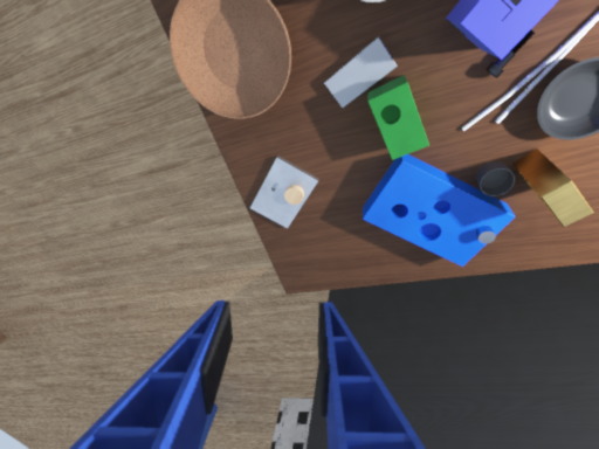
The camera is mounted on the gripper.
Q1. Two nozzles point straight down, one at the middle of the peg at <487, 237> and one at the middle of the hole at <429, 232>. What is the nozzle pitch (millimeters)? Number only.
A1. 66

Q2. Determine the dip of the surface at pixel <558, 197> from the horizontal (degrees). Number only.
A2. 1

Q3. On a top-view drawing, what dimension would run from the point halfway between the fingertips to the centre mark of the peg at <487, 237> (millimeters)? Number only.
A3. 247

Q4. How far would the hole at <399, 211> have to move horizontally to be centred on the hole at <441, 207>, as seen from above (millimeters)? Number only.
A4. 51

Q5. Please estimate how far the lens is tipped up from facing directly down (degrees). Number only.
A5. 36

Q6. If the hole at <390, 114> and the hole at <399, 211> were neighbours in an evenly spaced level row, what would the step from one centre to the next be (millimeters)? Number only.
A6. 128

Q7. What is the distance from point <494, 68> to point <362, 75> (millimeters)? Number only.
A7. 132

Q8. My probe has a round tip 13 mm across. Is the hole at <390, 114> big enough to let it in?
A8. yep

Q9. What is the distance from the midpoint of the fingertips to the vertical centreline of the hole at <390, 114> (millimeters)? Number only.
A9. 55

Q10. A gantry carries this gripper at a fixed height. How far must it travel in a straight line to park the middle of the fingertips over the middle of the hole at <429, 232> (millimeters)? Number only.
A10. 207

